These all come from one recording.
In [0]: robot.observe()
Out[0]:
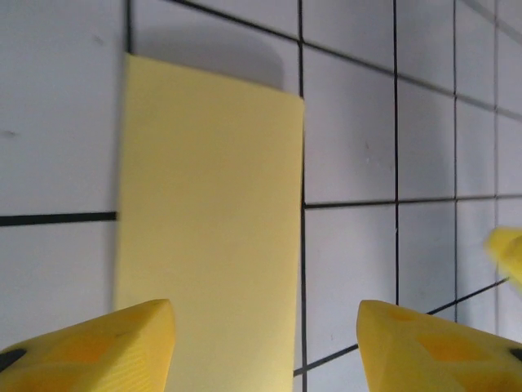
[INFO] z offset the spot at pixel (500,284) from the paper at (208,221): 21.6 cm
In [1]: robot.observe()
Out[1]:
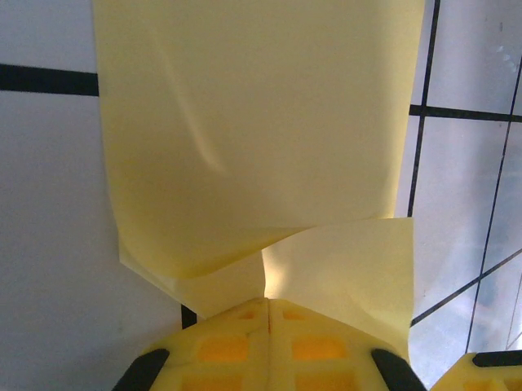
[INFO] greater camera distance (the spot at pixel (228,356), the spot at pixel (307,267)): the spot at pixel (307,267)
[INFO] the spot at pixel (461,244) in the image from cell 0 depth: 31.8 cm
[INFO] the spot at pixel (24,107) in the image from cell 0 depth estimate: 11.7 cm
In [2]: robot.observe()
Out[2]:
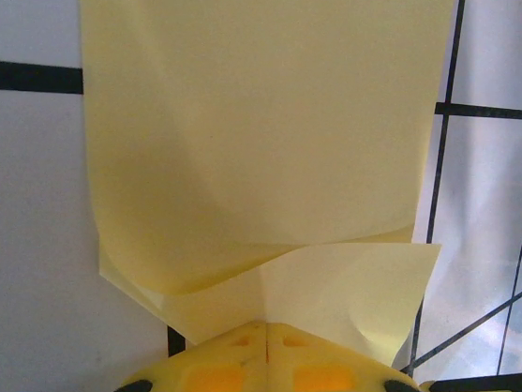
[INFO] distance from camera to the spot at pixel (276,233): 9.0 cm
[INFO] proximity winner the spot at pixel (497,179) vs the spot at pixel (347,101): the spot at pixel (347,101)
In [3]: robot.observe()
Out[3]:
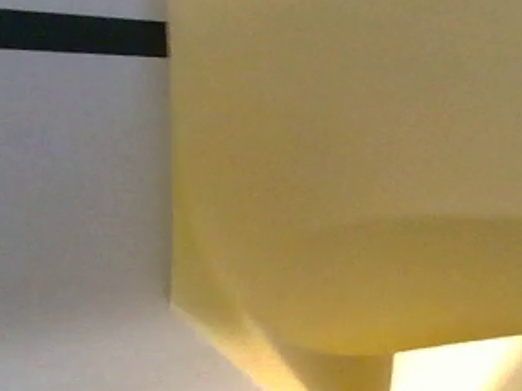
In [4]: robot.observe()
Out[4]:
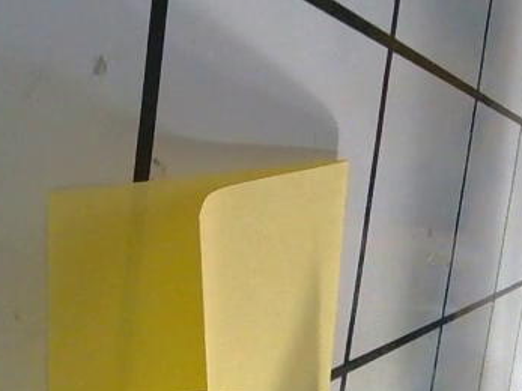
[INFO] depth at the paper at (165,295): 10.4 cm
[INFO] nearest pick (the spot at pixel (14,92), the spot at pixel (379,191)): the spot at pixel (14,92)
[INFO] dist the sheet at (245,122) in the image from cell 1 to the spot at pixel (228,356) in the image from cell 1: 5.4 cm
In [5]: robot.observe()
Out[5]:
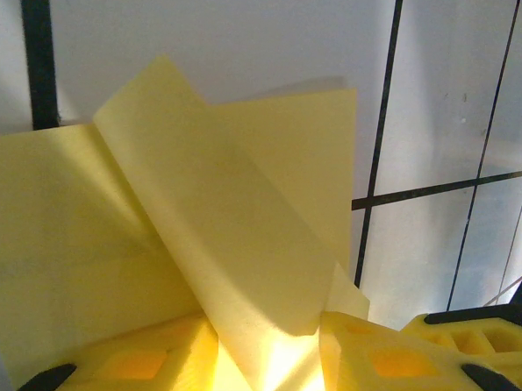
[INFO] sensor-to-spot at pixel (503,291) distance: 28.0 cm
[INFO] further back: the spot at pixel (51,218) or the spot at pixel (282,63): the spot at pixel (282,63)
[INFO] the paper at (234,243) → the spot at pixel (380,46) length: 7.9 cm
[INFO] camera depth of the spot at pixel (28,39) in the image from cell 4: 7.9 cm
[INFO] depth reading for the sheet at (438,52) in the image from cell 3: 9.8 cm
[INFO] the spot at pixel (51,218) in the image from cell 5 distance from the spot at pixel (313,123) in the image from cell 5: 6.9 cm
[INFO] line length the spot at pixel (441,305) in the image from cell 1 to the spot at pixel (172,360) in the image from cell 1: 16.6 cm
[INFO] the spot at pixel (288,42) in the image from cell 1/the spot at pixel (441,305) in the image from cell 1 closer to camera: the spot at pixel (288,42) in the image from cell 1
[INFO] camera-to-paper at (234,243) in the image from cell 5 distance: 7.8 cm
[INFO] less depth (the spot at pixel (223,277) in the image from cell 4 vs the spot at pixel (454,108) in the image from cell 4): the spot at pixel (223,277) in the image from cell 4
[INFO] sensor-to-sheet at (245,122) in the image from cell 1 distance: 7.8 cm
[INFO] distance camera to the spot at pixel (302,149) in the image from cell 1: 9.1 cm
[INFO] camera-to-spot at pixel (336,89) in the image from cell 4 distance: 15.7 cm
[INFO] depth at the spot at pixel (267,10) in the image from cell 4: 12.6 cm
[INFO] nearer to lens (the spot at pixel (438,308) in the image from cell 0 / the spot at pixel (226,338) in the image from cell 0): the spot at pixel (226,338) in the image from cell 0
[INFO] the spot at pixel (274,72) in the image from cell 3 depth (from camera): 8.9 cm
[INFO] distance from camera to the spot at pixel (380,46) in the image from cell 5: 11.0 cm
